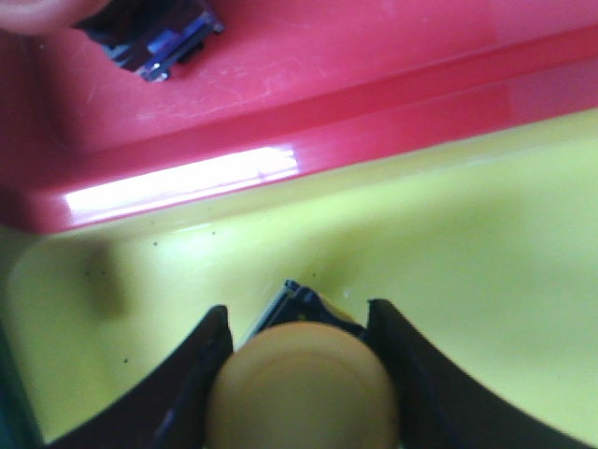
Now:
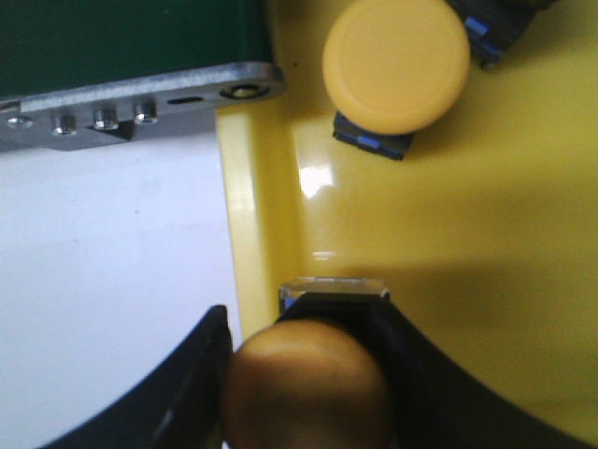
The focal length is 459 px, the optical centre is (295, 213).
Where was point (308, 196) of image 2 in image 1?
out of view
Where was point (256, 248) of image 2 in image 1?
out of view
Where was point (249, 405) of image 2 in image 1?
moved
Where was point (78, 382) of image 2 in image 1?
out of view
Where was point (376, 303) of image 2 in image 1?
on the gripper
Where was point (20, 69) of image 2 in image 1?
out of view
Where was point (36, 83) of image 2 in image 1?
out of view
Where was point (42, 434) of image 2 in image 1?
out of view
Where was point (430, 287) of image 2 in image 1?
out of view
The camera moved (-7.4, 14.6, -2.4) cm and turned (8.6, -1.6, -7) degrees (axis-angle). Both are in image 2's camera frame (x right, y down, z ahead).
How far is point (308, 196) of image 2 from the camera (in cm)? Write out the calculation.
Match in image 1: out of view, so can't triangulate
Depth by eye ≈ 20.4 cm
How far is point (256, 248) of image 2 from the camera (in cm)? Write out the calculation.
Match in image 1: out of view, so can't triangulate
Depth by eye ≈ 17.8 cm
